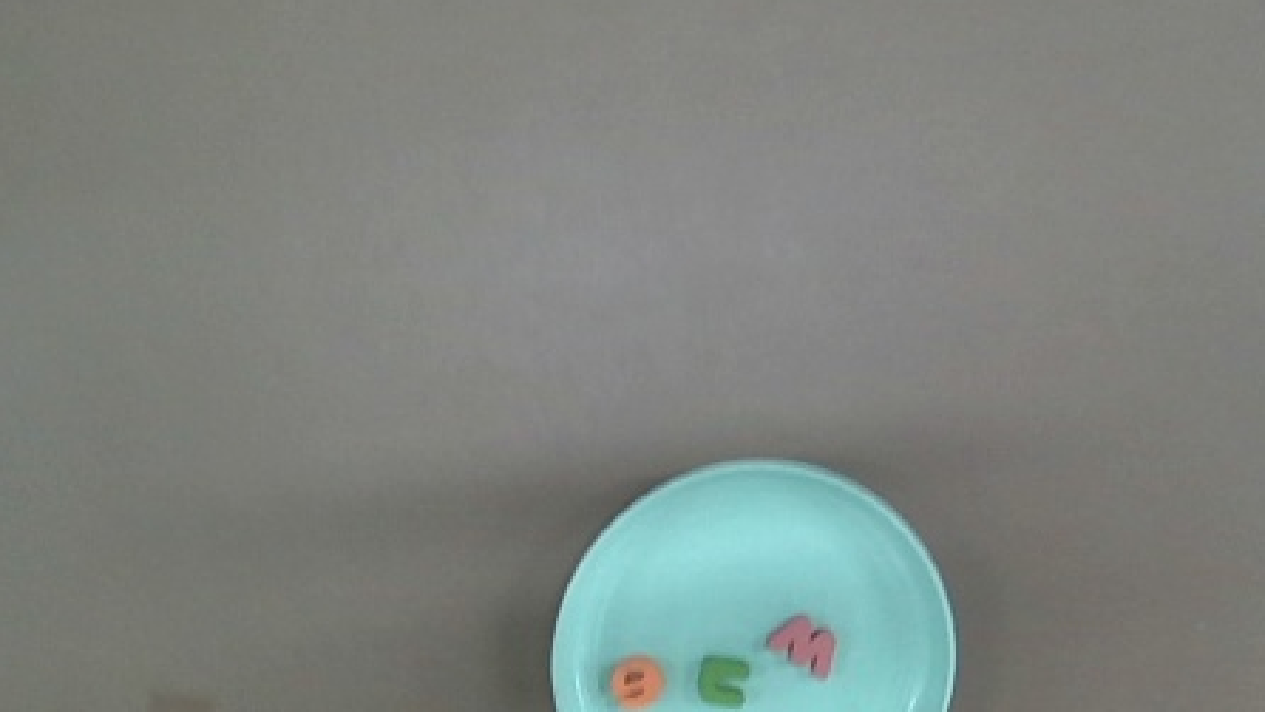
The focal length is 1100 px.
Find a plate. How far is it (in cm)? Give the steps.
Position in the image: (753, 633)
Edge pixels: (554, 659), (954, 659)
Size in the image = 954 - 554 = 400 px
Actual size: about 19.8 cm
Distance from the camera = focal length * actual size / size in the image = 1100 * 19.8 / 400 = 54.5 cm
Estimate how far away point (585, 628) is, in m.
0.543
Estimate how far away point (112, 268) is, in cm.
53.2
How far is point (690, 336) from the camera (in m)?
0.555
